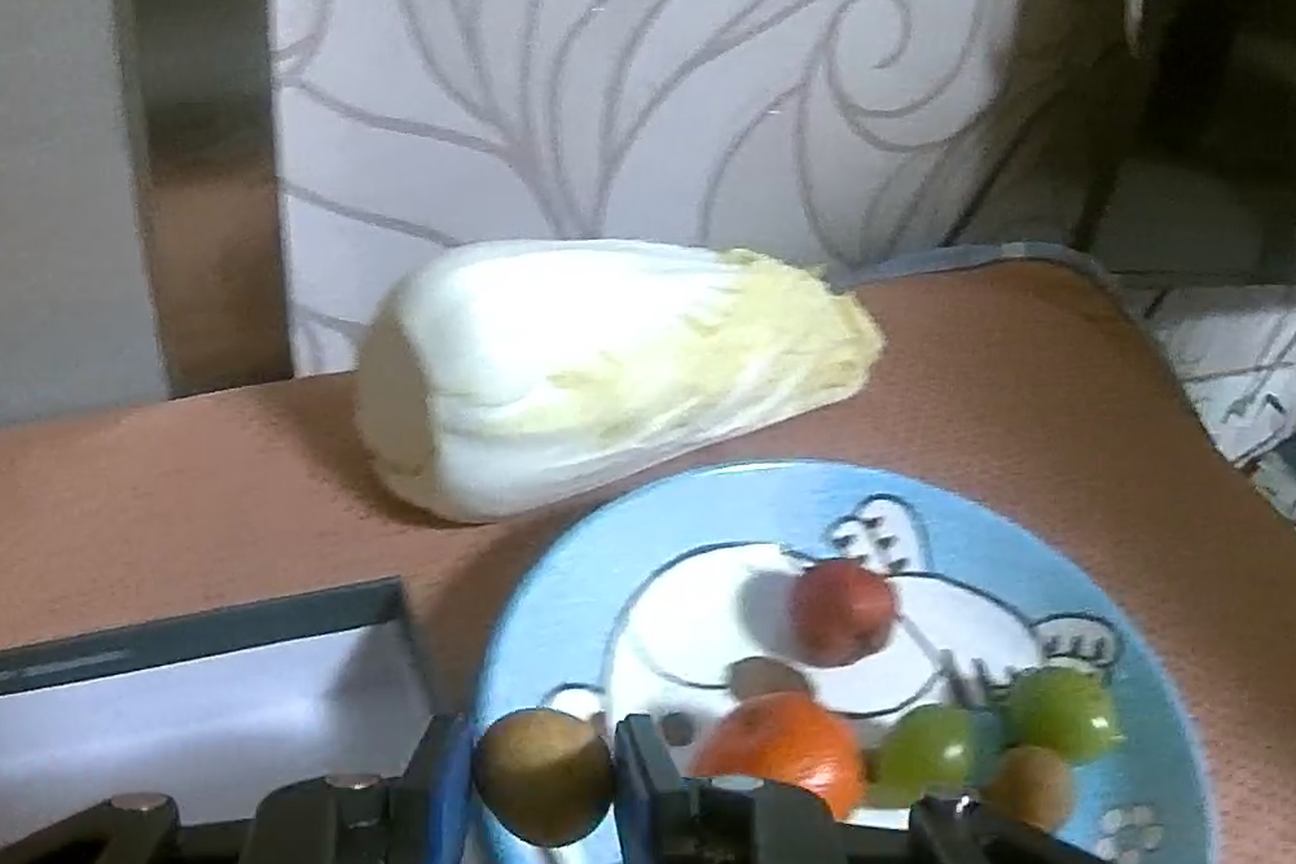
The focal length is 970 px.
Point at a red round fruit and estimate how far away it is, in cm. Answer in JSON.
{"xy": [844, 608], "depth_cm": 25.6}
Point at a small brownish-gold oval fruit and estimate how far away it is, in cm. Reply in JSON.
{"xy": [1032, 784], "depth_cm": 22.0}
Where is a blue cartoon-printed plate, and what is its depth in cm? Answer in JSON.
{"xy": [636, 614], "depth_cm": 27.0}
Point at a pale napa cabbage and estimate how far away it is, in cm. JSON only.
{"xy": [521, 375], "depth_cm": 26.2}
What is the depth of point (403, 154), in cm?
41.5
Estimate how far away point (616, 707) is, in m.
0.253
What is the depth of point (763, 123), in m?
0.463
